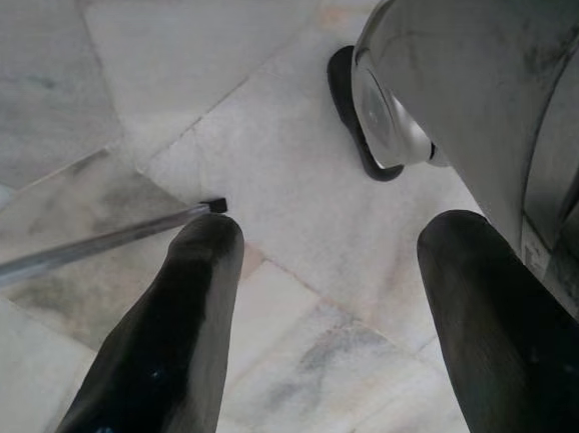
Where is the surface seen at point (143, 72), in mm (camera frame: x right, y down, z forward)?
(-193, -192, 546)

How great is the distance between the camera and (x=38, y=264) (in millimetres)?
407

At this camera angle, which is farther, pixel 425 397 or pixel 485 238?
pixel 425 397

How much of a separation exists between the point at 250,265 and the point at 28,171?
34.2 cm

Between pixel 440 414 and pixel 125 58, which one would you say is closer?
pixel 125 58

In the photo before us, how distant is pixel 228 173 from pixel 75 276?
0.284 meters

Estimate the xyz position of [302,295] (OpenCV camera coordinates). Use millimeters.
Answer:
(21, 121, 617)

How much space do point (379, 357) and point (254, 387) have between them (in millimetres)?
207

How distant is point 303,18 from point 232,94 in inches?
5.26

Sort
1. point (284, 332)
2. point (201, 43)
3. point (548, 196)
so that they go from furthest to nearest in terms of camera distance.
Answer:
point (284, 332) → point (201, 43) → point (548, 196)

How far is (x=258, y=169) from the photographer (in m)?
0.575

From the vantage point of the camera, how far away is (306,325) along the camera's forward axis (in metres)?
0.630

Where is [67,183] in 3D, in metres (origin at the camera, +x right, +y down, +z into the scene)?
(-0.314, -0.047, 0.584)

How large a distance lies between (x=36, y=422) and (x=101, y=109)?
538 millimetres

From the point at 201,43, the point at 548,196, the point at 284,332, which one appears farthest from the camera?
the point at 284,332

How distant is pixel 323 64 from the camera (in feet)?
1.764

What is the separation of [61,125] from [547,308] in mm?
627

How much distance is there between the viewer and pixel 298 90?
547mm

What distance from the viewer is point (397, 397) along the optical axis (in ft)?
2.166

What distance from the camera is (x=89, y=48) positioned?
0.540m

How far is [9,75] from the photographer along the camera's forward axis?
55.1 cm

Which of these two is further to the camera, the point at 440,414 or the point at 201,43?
the point at 440,414

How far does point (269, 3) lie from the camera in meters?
0.521
